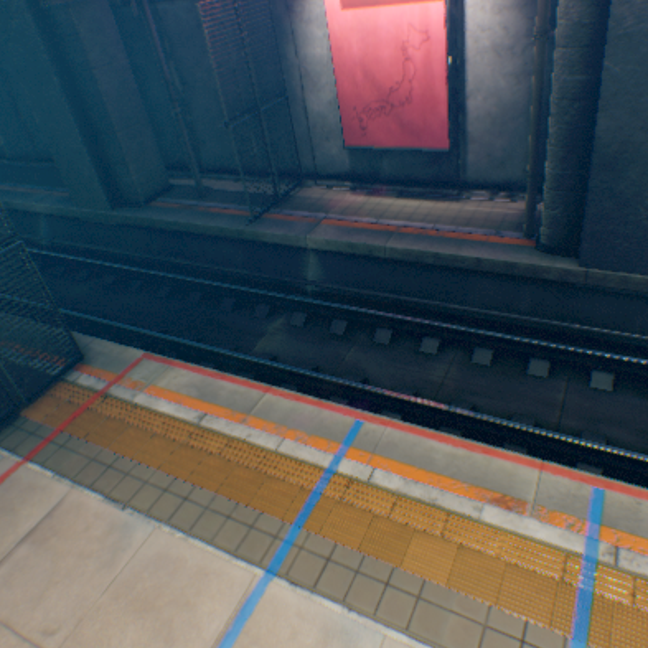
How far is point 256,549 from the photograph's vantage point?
620cm

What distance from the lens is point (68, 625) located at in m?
5.87

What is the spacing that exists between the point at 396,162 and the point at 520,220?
3525 millimetres

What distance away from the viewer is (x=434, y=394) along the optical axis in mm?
9275

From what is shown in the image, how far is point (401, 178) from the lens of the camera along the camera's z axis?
13188 millimetres

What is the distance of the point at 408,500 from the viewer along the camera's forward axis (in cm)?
633

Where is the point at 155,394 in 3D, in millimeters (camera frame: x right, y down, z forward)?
(-2657, 1094, 8617)

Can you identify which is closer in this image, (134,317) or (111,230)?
(134,317)

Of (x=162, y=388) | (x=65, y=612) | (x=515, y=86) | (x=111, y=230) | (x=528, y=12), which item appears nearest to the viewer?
(x=65, y=612)

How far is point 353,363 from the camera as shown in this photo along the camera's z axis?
10275 millimetres

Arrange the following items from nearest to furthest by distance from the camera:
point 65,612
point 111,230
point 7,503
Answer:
point 65,612
point 7,503
point 111,230

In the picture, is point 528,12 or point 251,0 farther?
point 251,0

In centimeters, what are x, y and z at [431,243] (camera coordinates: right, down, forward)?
(229, -175, 1103)

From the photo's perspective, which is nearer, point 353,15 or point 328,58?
point 353,15

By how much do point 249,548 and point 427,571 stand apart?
201 cm

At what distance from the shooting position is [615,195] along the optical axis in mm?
8412

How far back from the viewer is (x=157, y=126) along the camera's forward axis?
1614 centimetres

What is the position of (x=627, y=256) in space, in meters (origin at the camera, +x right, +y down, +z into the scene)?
(5.31, -1.20, 8.93)

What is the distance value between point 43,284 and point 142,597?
513cm

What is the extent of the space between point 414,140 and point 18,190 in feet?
46.0

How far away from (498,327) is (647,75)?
202 inches

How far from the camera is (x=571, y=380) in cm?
901

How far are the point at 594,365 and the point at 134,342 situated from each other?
9.42 m
